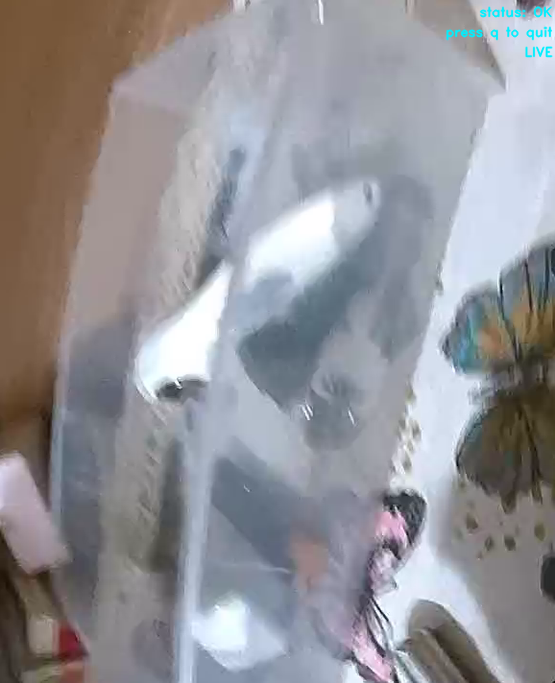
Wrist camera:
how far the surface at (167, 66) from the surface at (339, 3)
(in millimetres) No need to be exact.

Around 105 millimetres.

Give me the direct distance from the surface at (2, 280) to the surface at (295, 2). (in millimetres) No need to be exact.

Around 278 millimetres.

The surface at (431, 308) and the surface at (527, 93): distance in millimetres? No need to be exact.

Around 77 millimetres.

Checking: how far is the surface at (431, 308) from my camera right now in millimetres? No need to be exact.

Around 183 millimetres.

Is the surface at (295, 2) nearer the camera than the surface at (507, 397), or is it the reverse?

The surface at (295, 2).

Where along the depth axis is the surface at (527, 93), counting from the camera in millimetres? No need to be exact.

Around 162 millimetres.

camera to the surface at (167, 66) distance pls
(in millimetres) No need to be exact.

Around 220 millimetres.

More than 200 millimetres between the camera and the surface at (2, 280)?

Yep.

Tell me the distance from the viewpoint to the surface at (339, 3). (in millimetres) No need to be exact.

Around 136 millimetres.

